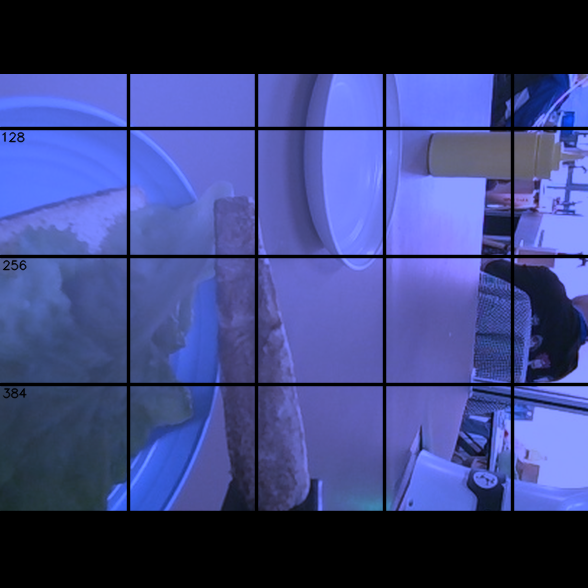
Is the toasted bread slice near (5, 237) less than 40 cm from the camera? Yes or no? yes
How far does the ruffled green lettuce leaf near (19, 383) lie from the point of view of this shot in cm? 19.5
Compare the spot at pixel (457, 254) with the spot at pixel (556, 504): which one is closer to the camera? spot at pixel (556, 504)
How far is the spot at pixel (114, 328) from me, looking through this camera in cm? 22.1
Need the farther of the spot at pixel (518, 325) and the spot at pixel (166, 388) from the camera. spot at pixel (518, 325)
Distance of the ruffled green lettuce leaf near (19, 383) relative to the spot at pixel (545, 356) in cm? 233.4
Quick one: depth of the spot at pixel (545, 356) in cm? 223.3
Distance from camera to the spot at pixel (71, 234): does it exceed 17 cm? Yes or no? yes
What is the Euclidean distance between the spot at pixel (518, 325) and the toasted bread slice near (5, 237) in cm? 215.9
